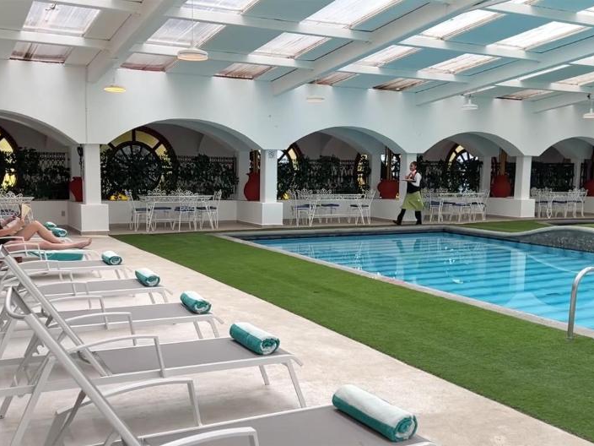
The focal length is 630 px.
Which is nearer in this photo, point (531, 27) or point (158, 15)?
point (158, 15)

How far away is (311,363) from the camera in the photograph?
448 centimetres

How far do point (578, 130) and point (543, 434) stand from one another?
19.2m

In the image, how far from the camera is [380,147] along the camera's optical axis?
19.1 meters

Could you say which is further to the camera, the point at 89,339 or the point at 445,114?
the point at 445,114

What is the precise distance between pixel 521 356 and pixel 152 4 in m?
7.23

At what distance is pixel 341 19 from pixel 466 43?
2.89m

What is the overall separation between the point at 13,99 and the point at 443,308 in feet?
33.6

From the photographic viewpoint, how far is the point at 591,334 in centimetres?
554

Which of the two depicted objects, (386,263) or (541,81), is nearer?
(386,263)

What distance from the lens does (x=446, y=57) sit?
13.5 meters

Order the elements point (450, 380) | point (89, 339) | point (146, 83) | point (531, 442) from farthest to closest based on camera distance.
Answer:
point (146, 83) → point (89, 339) → point (450, 380) → point (531, 442)

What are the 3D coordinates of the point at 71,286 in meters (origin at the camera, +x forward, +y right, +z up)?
(5.78, -2.09, -0.59)

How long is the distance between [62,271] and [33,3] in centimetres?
549

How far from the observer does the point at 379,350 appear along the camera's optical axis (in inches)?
194

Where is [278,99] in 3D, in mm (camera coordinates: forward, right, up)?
(15743, -478, 3092)

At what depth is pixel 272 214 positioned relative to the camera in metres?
16.0

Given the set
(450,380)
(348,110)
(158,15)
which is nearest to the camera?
(450,380)

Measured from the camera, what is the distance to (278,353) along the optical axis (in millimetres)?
3663

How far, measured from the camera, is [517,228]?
631 inches

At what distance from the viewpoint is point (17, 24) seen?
10554mm

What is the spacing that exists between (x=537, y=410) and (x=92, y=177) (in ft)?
39.2

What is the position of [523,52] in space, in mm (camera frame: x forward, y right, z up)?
(13306, 4739, 3559)
